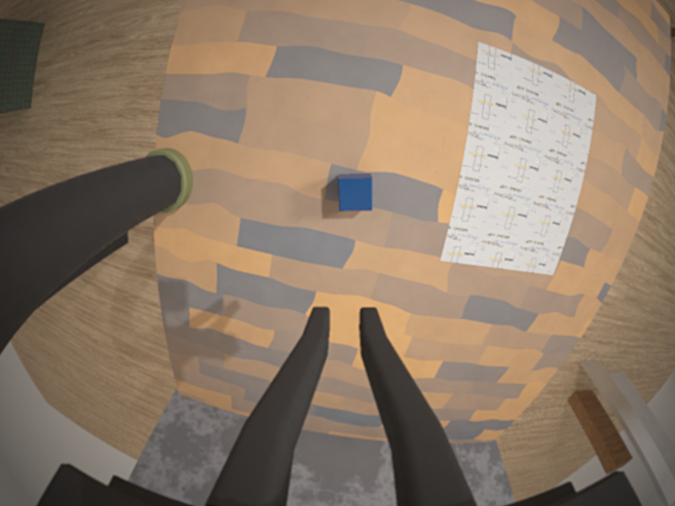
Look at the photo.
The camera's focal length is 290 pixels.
### Of the surface at 449,371 and the block near 355,192, which is a longer way from the camera?
The surface at 449,371 is further away.

### Tell me which of the surface at 533,159 and the surface at 220,426 is more distant from the lens.
The farther one is the surface at 220,426.

### Who's farther from the camera here, the surface at 203,472 or the surface at 197,108?
Probably the surface at 203,472.

### Could you tell me how far apart the surface at 449,371 and the block near 355,192 really are? Roughly is fine.
Estimated: 37 cm.

### Need the closer of the surface at 590,365 and the surface at 515,335 to the camera.
Pretty sure it's the surface at 515,335.

### how far away is the surface at 515,335 from the surface at 203,472
Roughly is fine.
It's about 64 cm.

